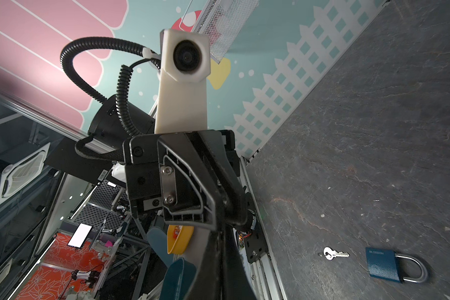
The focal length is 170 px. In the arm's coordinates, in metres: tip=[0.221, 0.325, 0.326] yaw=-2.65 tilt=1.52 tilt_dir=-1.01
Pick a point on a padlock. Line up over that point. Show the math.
Padlock: at (383, 259)
Where the gripper would land: (219, 239)
Error right in the picture ≈ 0.013 m
Error up in the picture ≈ 0.071 m (as if seen from straight overhead; perspective puts the point's pixel below the landing spot)
Picture right, in the arm's axes = (cos(yaw), sin(yaw)) = (cos(-2.65), sin(-2.65)) = (-0.882, -0.472)
Picture up, in the arm's axes = (-sin(yaw), cos(yaw)) = (0.472, -0.882)
Move = error right × picture right + error up × picture up = 0.013 × (-0.882, -0.472) + 0.071 × (0.472, -0.882) = (0.022, -0.069) m
Target = tip + move = (0.221, 0.325) + (0.022, -0.069) = (0.243, 0.256) m
Distance to move = √(0.022² + (-0.069)²) = 0.072 m
Lined up before the move (within 0.02 m)? 0.072 ≥ 0.02, so no
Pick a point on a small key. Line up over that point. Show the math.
Small key: at (331, 253)
Where the gripper would land: (219, 239)
Error right in the picture ≈ -0.056 m (as if seen from straight overhead; perspective puts the point's pixel right of the landing spot)
Error up in the picture ≈ 0.111 m (as if seen from straight overhead; perspective puts the point's pixel below the landing spot)
Picture right, in the arm's axes = (cos(yaw), sin(yaw)) = (cos(-2.65), sin(-2.65)) = (-0.882, -0.472)
Picture up, in the arm's axes = (-sin(yaw), cos(yaw)) = (0.472, -0.882)
Move = error right × picture right + error up × picture up = -0.056 × (-0.882, -0.472) + 0.111 × (0.472, -0.882) = (0.102, -0.071) m
Target = tip + move = (0.221, 0.325) + (0.102, -0.071) = (0.323, 0.254) m
Distance to move = √(0.102² + (-0.071)²) = 0.124 m
Lined up before the move (within 0.02 m)? 0.124 ≥ 0.02, so no
